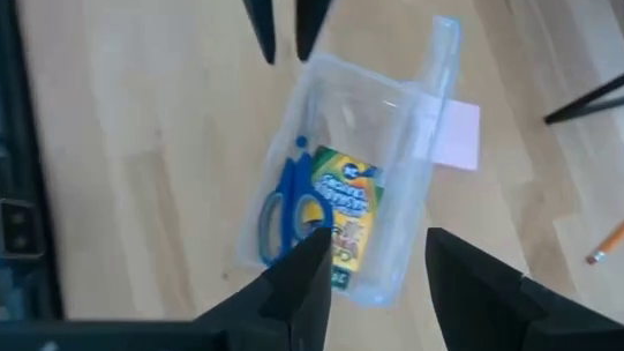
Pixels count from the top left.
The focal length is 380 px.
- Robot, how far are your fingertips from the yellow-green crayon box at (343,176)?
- approx. 0.238 m
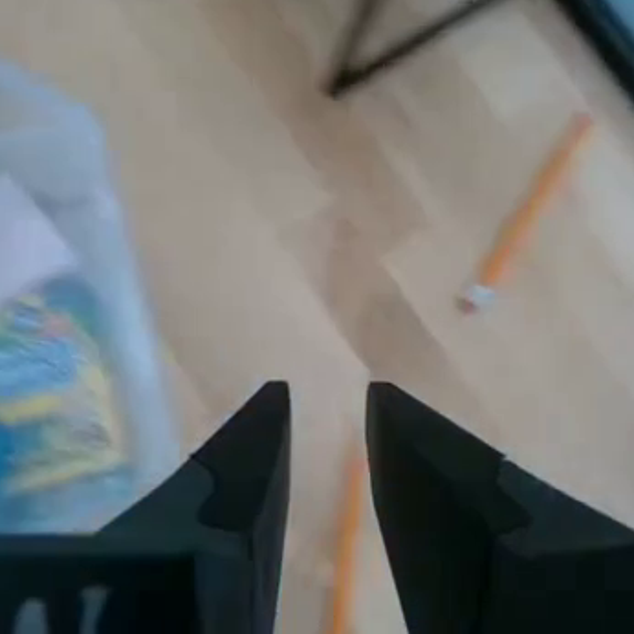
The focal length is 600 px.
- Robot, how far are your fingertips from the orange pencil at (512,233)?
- approx. 0.334 m
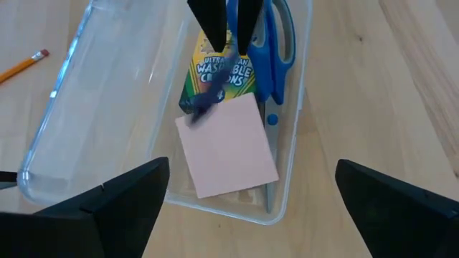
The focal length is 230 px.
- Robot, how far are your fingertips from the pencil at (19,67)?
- approx. 0.375 m
